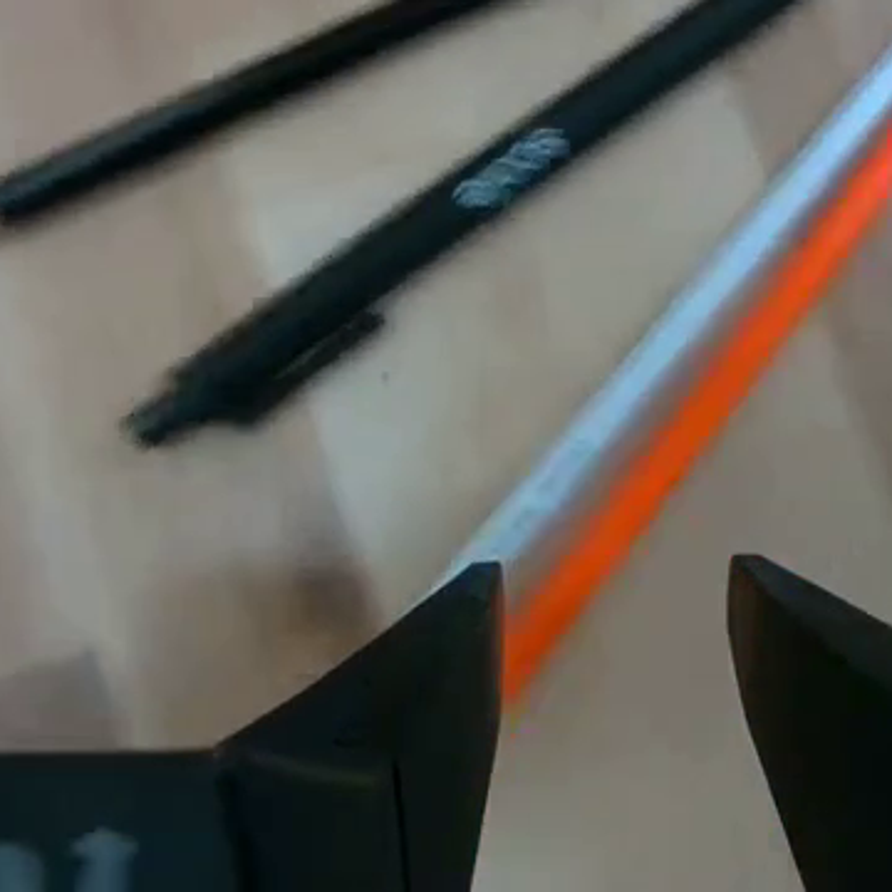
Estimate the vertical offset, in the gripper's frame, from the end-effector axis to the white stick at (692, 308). Up by 3.2cm
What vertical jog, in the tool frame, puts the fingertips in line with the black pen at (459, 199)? Up by 5.0cm
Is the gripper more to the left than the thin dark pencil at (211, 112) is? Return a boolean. False
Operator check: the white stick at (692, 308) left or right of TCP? Right
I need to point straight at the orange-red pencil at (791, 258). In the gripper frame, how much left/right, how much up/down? Right by 3.4cm, then up by 4.0cm
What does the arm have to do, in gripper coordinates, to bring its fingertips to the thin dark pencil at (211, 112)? Left by 6.4cm, then up by 6.3cm, then forward by 4.7cm
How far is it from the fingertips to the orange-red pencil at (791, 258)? 7.0cm
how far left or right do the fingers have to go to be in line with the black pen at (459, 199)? Left by 2.3cm
